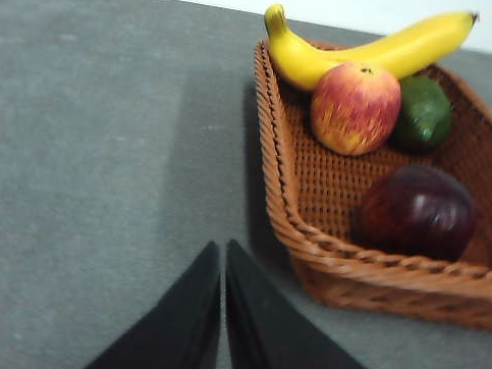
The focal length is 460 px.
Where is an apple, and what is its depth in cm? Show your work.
Position in the image: (356, 107)
Opposite edges: (346, 155), (363, 64)
Span in the image = √((363 - 346)² + (155 - 64)²) = 93 px
Real span ≈ 7.4 cm
Distance from the camera = focal length × real span / span in the image = 460 × 7.4 / 93 = 36.6 cm
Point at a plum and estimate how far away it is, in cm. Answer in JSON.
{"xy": [419, 211], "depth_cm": 25.3}
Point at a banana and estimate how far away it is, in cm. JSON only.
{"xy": [369, 51], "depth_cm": 41.9}
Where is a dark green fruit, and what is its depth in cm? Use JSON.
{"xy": [422, 112], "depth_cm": 37.8}
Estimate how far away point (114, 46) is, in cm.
52.2
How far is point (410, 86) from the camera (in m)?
0.400
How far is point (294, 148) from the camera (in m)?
0.380
